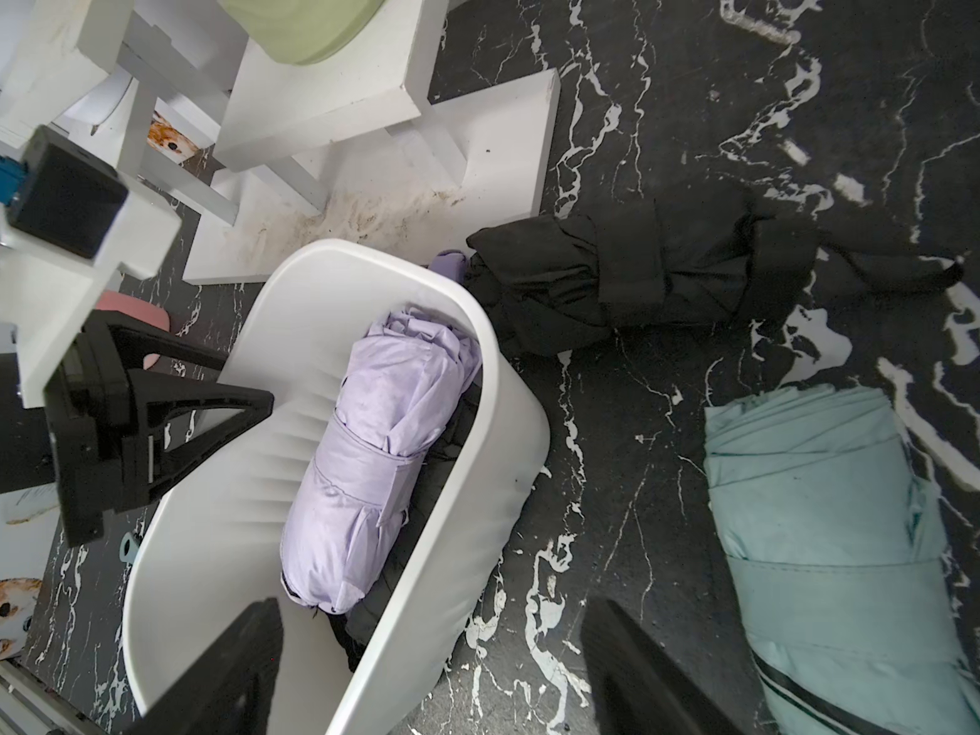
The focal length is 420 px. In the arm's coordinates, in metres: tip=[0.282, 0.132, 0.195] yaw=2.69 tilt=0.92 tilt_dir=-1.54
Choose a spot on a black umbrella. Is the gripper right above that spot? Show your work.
Black umbrella: at (691, 257)
Going straight down, the gripper lands at: (597, 567)
Gap right in the image ≈ 0.070 m
Gap up in the image ≈ 0.142 m
Image right, in the arm's axes = (cos(yaw), sin(yaw)) = (cos(2.69), sin(2.69)) = (-0.900, 0.436)
Image up, in the arm's axes = (-sin(yaw), cos(yaw)) = (-0.436, -0.900)
Move = gap right × image right + gap up × image up = 0.070 × (-0.900, 0.436) + 0.142 × (-0.436, -0.900) = (-0.125, -0.097) m
Target = tip + move = (0.282, 0.132) + (-0.125, -0.097) = (0.157, 0.035) m
Distance to move = √((-0.125)² + (-0.097)²) = 0.158 m
Lined up (within 0.02 m)? 0.158 ≥ 0.02, so no
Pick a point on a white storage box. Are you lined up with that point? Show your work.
White storage box: at (206, 568)
Going straight down, the gripper lands at: (597, 567)
Gap right in the image ≈ -0.214 m
Gap up in the image ≈ -0.005 m
Image right, in the arm's axes = (cos(yaw), sin(yaw)) = (cos(2.69), sin(2.69)) = (-0.900, 0.436)
Image up, in the arm's axes = (-sin(yaw), cos(yaw)) = (-0.436, -0.900)
Move = gap right × image right + gap up × image up = -0.214 × (-0.900, 0.436) + (-0.005) × (-0.436, -0.900) = (0.195, -0.089) m
Target = tip + move = (0.282, 0.132) + (0.195, -0.089) = (0.477, 0.043) m
Distance to move = √(0.195² + (-0.089)²) = 0.214 m
Lined up (within 0.02 m)? 0.214 ≥ 0.02, so no
